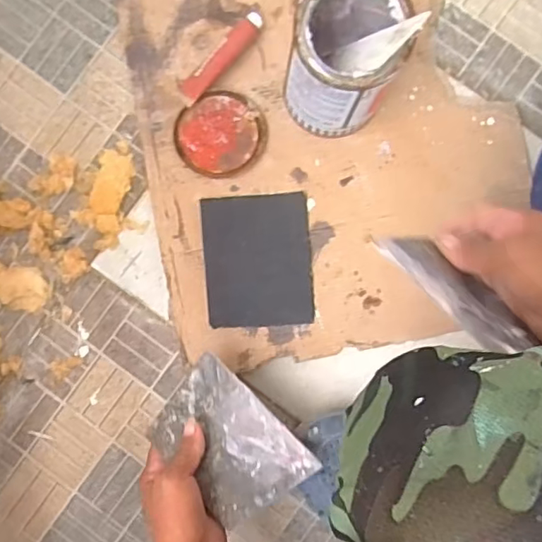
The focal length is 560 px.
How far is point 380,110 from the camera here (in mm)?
616

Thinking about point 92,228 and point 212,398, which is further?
point 92,228

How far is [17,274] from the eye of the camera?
1.917 feet

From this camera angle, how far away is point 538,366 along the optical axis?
8.03 inches

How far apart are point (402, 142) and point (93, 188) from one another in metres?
0.336

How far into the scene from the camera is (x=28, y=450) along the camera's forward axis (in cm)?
57.7

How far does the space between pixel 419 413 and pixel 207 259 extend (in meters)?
0.407

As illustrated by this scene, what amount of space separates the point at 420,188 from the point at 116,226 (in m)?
0.328

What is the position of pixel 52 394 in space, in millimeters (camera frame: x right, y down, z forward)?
(-234, 133, 582)

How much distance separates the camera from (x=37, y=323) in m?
0.590

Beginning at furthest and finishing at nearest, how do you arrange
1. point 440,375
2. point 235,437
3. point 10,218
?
point 10,218
point 235,437
point 440,375

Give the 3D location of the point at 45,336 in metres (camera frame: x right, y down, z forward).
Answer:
(-0.244, 0.071, 0.590)

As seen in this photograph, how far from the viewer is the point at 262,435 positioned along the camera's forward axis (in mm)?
506

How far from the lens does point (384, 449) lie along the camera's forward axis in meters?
0.201

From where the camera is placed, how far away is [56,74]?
2.045ft

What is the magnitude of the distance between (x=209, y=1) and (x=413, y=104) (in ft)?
0.824

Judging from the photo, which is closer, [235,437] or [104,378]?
[235,437]

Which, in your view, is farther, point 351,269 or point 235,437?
point 351,269

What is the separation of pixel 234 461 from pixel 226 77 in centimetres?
40.1

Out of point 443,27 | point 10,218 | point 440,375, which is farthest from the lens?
point 443,27

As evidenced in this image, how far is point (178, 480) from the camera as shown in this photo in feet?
1.476

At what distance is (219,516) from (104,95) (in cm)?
45.4

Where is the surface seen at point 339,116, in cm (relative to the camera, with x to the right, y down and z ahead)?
(6.6, -15.0, 55.7)
